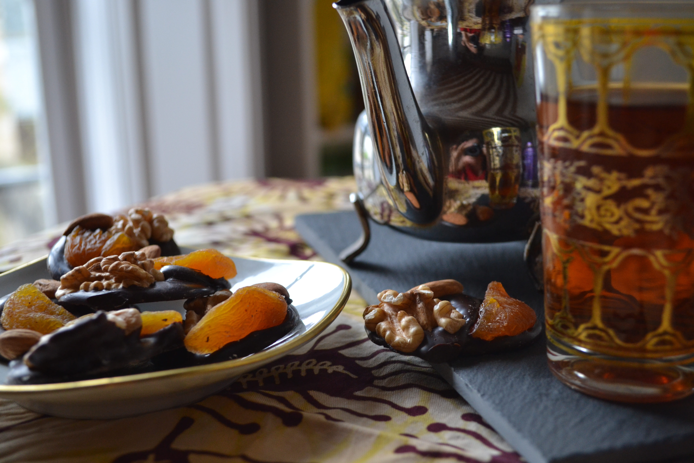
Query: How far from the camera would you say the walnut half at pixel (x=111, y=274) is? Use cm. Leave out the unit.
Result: 31
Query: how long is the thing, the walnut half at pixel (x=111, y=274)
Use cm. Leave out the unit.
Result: 3
